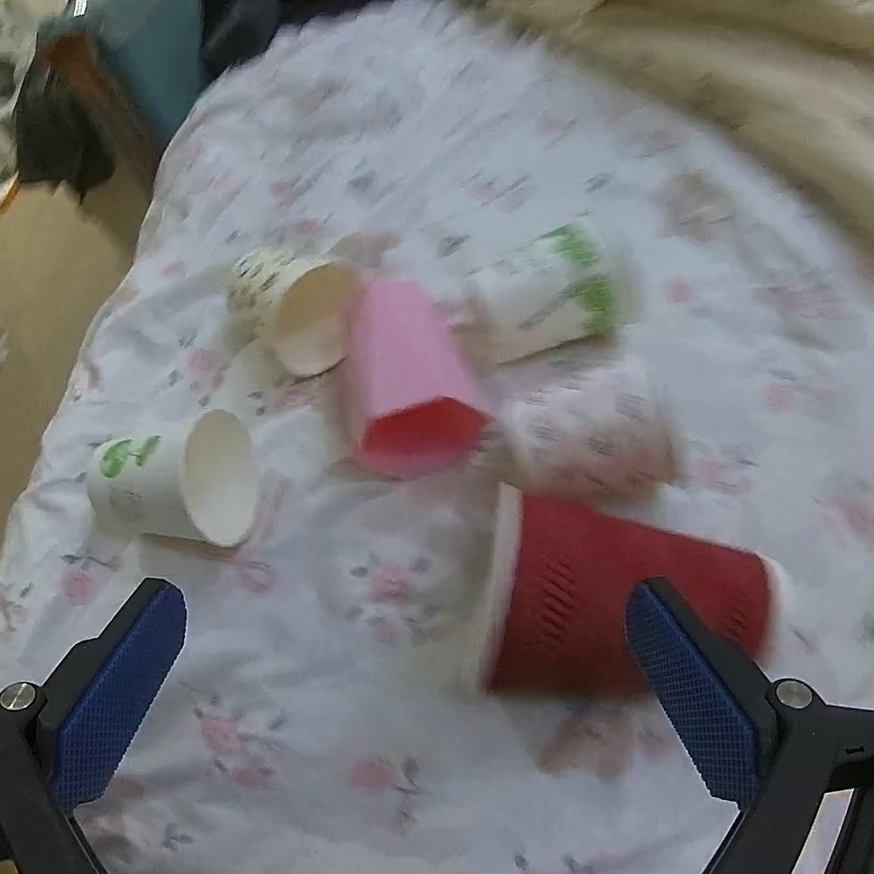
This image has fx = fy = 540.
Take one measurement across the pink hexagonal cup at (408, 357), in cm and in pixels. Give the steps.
True size ≈ 10.3 cm
Edges: (396, 281), (427, 473)
Size in pixels = √((427 − 396)² + (473 − 281)²) = 194 px
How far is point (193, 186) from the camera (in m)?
0.418
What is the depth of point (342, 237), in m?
0.364
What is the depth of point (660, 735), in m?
0.192
